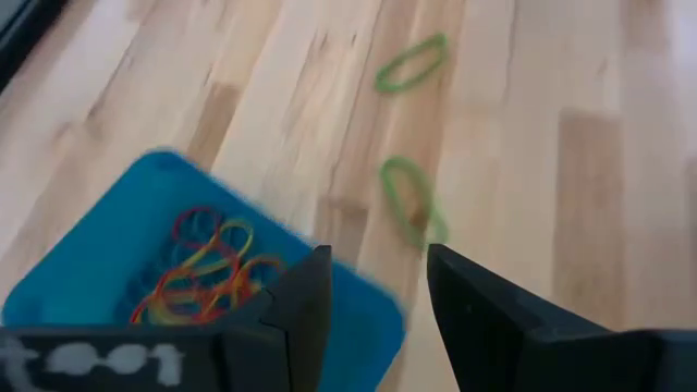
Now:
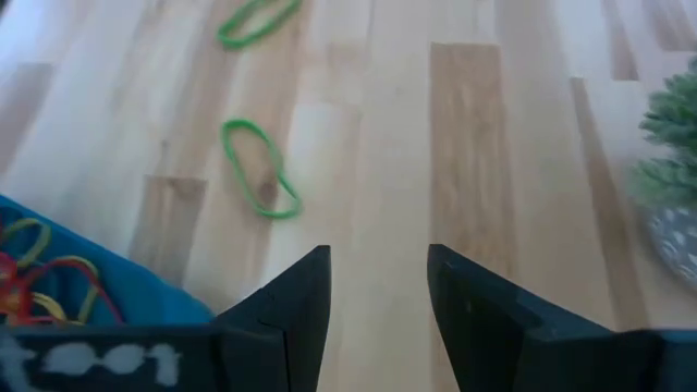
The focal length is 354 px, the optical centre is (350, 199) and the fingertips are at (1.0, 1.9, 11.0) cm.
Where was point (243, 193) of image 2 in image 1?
[398, 221]
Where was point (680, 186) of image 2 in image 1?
out of view
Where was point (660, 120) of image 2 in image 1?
out of view
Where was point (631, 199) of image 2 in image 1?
out of view
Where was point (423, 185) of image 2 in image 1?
[546, 236]
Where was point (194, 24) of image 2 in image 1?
[352, 66]
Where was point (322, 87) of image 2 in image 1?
[464, 139]
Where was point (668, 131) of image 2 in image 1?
out of view
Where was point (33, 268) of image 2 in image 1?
[246, 261]
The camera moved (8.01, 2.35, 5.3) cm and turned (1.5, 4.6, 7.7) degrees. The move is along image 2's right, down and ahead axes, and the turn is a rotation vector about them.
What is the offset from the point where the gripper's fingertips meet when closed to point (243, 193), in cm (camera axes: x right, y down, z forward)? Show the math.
In image 1: (398, 221)
Lens distortion: small
Corrected for the turn = (398, 221) rotated by (-1.5, -4.6, -7.7) degrees = (373, 225)
Disparity in x = 373 - 243 = 130 px
Pixels from centre = 373 - 350 = 23 px
Depth = (focal length * move right - pixels from centre * move ahead) / disparity = (354 * 8.01 - 23 * 5.3) / 130 = (2835.54 - 121.9) / 130 = 2713.64 / 130 = 20.9 cm
Right of the camera = (x - centre x) * depth / focal length = (243 - 350) * 20.9 / 354 = -6.3 cm
Down from the camera = (y - centre y) * depth / focal length = (193 - 199) * 20.9 / 354 = -0.4 cm
From the fingertips = (right, down, depth) - fingertips = (-6.3, -0.4, 20.9) - (1.0, 1.9, 11.0) = (-7.3, -2.3, 9.9) cm
Would closing now pinch that exact spot? no
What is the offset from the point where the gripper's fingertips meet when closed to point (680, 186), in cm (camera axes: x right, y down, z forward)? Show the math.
In image 1: out of view, so can't triangulate
Estimated depth ~ 13.2 cm
Right of the camera ~ 12.5 cm
Down from the camera ~ -0.5 cm
From the fingertips = (right, down, depth) - fingertips = (12.5, -0.5, 13.2) - (1.0, 1.9, 11.0) = (11.5, -2.4, 2.2) cm
Would closing now pinch that exact spot? no
